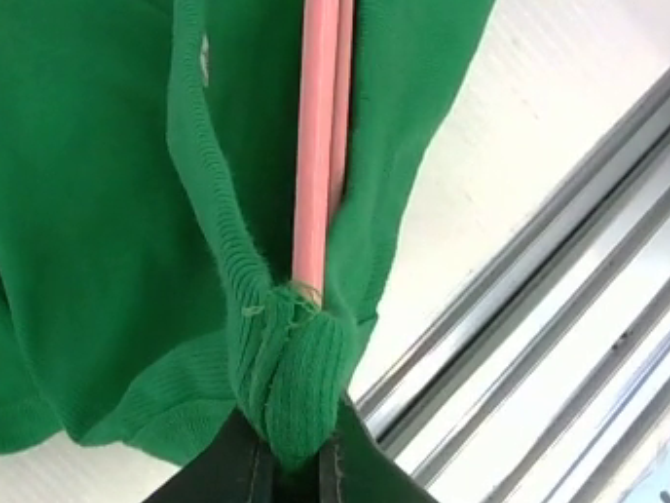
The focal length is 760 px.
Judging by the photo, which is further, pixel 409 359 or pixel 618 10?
pixel 618 10

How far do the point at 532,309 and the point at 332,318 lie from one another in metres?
0.240

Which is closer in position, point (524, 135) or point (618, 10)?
point (524, 135)

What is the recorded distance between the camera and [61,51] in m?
0.236

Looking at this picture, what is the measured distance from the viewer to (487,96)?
0.339 m

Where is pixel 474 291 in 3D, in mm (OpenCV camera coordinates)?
(58, 17, 323)

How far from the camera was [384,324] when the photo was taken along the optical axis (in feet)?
1.006

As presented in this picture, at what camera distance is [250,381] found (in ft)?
0.347

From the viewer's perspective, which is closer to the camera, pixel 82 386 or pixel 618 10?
pixel 82 386

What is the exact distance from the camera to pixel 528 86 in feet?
1.139

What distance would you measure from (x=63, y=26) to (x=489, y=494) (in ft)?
0.779

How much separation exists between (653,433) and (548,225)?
105 millimetres

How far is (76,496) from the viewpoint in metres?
0.256

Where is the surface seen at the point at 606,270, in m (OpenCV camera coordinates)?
(0.121, 0.009, 0.348)

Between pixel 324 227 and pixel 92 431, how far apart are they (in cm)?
14.4

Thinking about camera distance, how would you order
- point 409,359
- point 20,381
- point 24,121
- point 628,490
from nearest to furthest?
point 24,121 < point 20,381 < point 409,359 < point 628,490

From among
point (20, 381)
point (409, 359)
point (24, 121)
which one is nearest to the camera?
point (24, 121)

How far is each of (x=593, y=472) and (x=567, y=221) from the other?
110 millimetres

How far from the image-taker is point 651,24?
0.377 metres

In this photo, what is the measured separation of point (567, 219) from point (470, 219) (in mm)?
50

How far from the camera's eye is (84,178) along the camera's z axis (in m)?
0.235

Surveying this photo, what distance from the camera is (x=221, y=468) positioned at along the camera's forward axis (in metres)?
0.097

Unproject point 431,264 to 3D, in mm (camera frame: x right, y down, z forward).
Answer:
(39, 6, 317)
